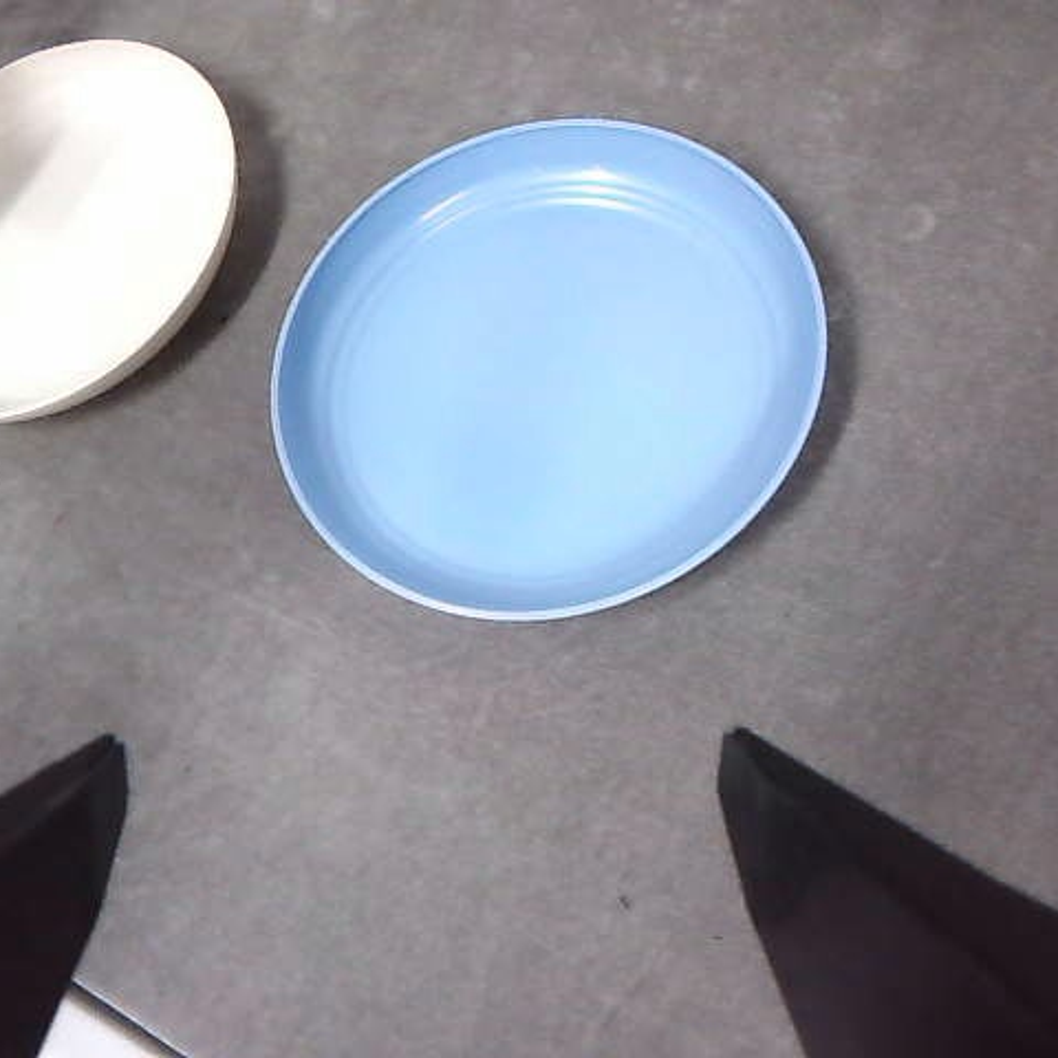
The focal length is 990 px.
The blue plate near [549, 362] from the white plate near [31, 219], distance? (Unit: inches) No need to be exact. Approx. 11 inches
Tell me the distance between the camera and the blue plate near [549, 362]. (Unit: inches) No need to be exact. Approx. 15 inches
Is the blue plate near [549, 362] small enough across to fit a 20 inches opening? Yes
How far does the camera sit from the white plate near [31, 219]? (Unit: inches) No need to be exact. Approx. 19 inches
